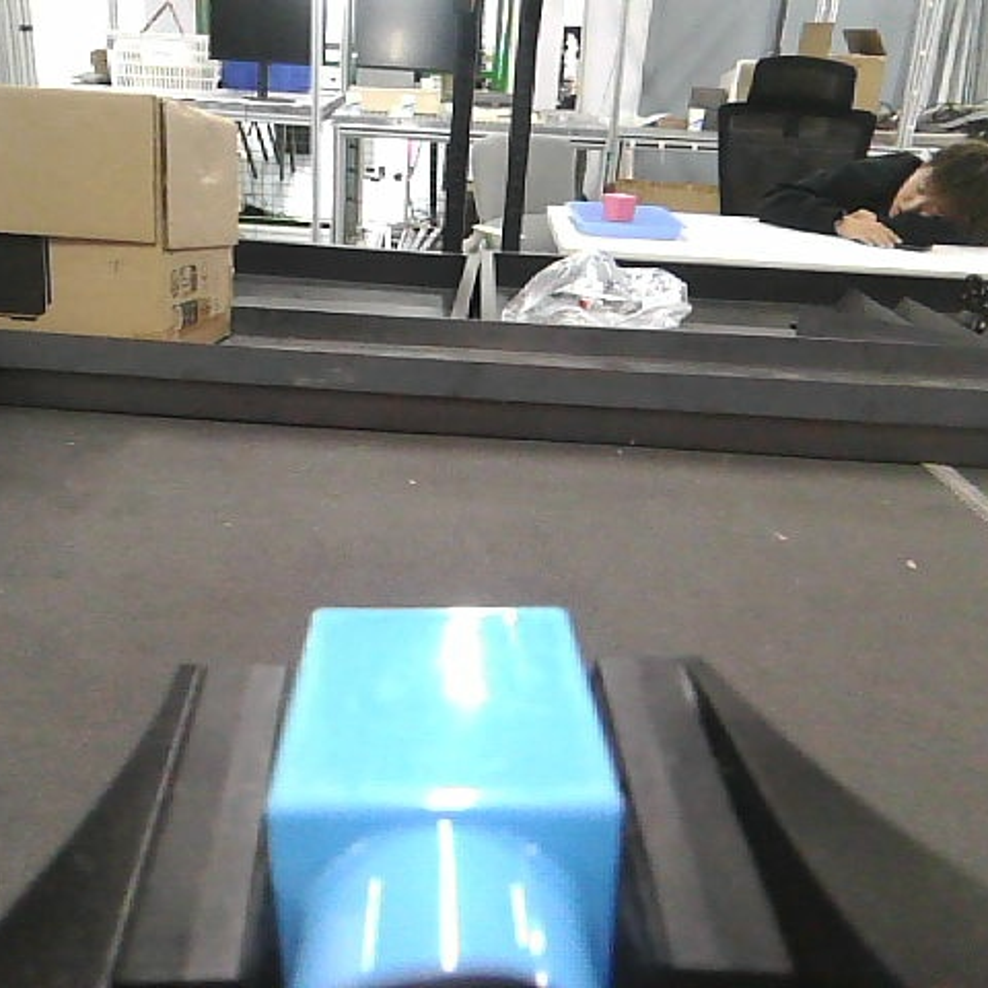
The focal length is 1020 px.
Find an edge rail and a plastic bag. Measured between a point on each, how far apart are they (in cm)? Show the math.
Edge rail: at (602, 394), depth ~ 91.4 cm
Plastic bag: at (602, 295), depth ~ 156.0 cm
Difference across the image ~ 22.0 cm
Depth difference = 156.0 - 91.4 = 64.6 cm
Total distance = sqrt(difference across the image**2 + depth difference**2) = sqrt(22.0**2 + 64.6**2) = 68.2 cm
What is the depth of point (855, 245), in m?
2.078
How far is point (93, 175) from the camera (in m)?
0.896
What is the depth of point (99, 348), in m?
0.925
